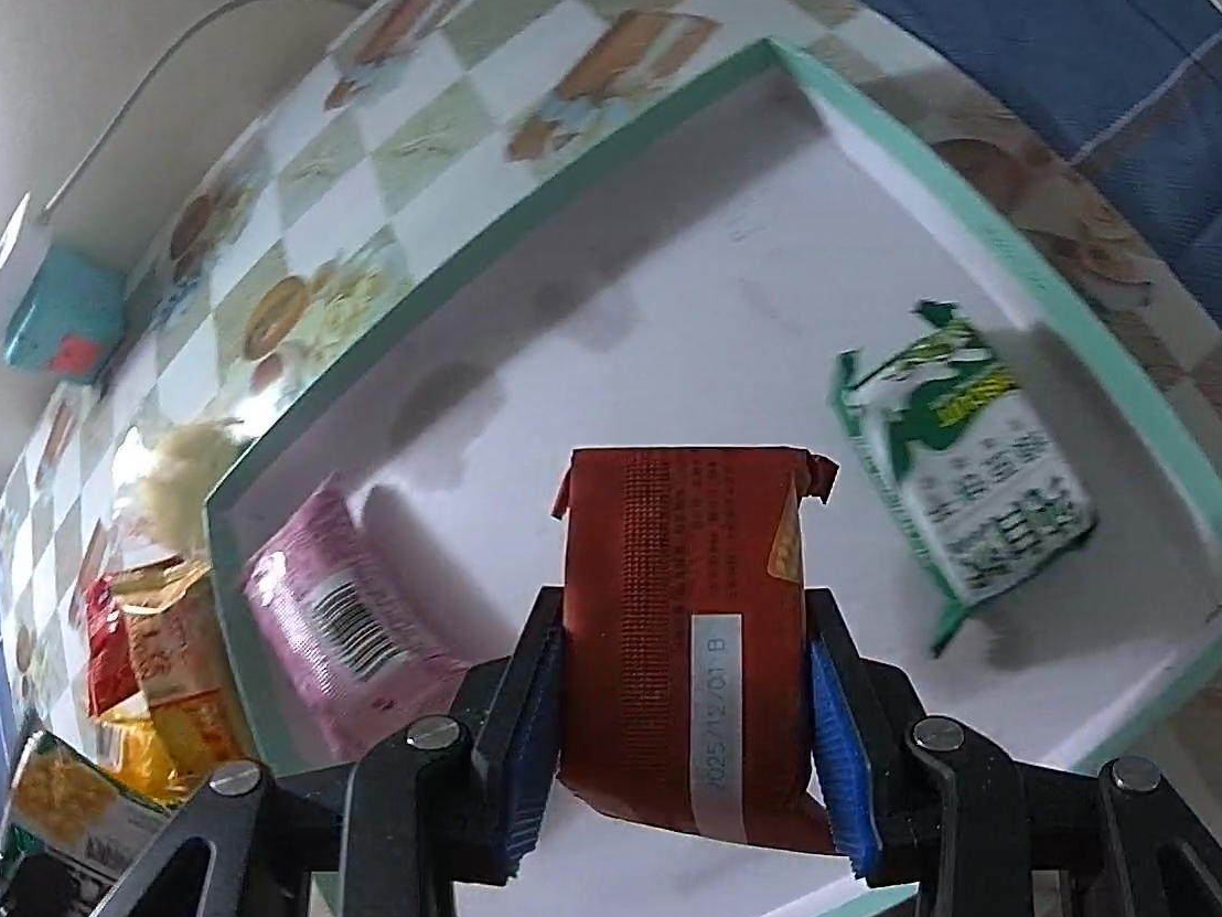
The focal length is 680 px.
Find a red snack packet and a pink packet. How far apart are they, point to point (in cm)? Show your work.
Red snack packet: pixel (688, 621), depth ~ 10.7 cm
Pink packet: pixel (333, 621), depth ~ 18.7 cm
Offset across the image ~ 11.3 cm
Depth offset = 18.7 - 10.7 = 8.0 cm
Distance = sqrt(offset across the image**2 + depth offset**2) = sqrt(11.3**2 + 8.0**2) = 13.8 cm
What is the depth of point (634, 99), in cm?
25.5
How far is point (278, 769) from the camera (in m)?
0.194
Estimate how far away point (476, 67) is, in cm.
29.8
